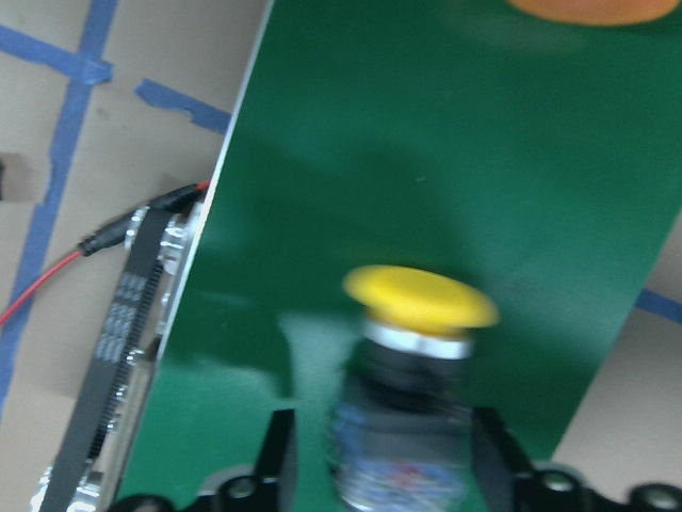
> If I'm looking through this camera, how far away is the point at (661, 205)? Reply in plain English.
Roughly 6.6 inches from the viewpoint.
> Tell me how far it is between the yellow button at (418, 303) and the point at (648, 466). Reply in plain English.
About 8.9 inches, straight-line.
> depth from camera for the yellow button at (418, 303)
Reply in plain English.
Roughly 6.2 inches.
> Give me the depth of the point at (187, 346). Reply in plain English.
Somewhere near 6.5 inches.
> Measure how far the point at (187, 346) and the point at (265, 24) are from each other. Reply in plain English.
4.1 inches or so.
